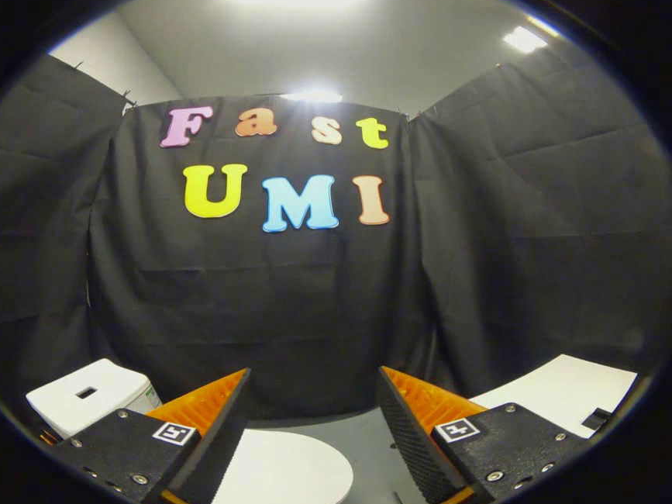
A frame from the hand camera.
<question>Depth-wise, which is further back, point (369, 115) or point (329, 374)? Reply in plain English.</question>
<answer>It would be point (369, 115).</answer>
<question>the depth at point (191, 308)? Reply in plain English.</question>
<answer>99.1 cm or so.</answer>
<question>how far away is point (263, 258) from the camera in this shot
Reply in plain English.</question>
<answer>I'd estimate 114.1 cm.</answer>
<question>how much further back is point (439, 330) compared to point (528, 250)
Reply in plain English.</question>
<answer>It's 34.6 cm farther away.</answer>
